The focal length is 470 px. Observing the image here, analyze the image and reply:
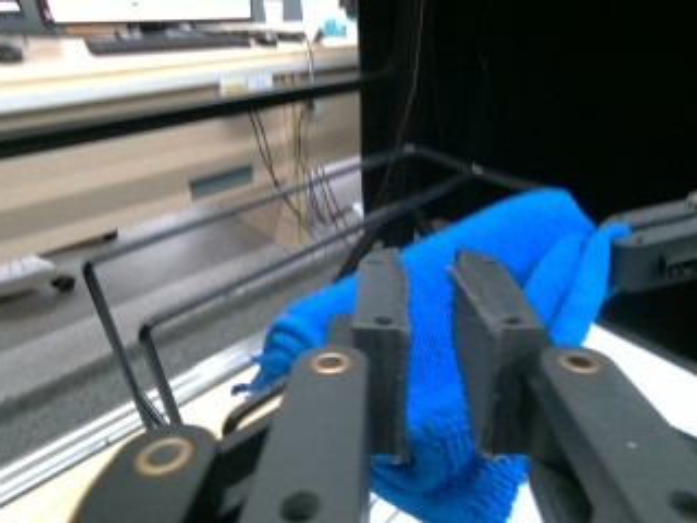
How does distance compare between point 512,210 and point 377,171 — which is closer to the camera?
point 512,210

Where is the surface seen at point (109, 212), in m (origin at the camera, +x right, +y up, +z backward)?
(-0.631, 0.131, -1.289)

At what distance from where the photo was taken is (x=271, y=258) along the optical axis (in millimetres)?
1789

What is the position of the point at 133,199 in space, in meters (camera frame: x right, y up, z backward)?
(-0.581, 0.169, -1.316)

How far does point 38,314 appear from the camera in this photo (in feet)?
4.909

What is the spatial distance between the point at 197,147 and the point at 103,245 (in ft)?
2.303

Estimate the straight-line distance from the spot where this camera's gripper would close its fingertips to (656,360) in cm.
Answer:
51.6

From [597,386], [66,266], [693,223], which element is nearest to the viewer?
[597,386]

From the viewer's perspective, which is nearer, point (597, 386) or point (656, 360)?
point (597, 386)

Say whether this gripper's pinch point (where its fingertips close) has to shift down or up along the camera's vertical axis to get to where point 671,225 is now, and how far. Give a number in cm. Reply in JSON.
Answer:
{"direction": "up", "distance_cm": 2.1}

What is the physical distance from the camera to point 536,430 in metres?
0.070

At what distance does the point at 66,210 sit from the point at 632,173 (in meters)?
1.418

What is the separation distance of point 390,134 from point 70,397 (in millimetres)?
1108

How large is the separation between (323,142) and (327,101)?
0.462ft

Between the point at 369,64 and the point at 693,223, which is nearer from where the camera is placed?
the point at 693,223

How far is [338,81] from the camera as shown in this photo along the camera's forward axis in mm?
1191

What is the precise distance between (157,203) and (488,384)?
141.7cm

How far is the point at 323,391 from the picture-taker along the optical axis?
62mm

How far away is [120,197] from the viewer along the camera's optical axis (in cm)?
129.1

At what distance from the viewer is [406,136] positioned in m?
1.385

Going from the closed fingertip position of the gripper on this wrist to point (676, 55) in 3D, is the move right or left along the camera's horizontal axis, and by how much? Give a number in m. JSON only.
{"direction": "right", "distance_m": 0.699}

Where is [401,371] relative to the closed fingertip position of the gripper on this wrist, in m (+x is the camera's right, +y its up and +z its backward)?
(-0.009, -0.012, 0.034)

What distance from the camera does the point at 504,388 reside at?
0.076 metres

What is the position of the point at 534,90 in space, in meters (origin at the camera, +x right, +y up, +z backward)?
(0.509, 0.467, -1.251)

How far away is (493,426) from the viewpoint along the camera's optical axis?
0.078 metres

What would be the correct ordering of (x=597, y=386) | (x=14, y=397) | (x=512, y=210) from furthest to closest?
(x=14, y=397), (x=512, y=210), (x=597, y=386)

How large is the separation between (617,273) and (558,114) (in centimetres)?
121.0
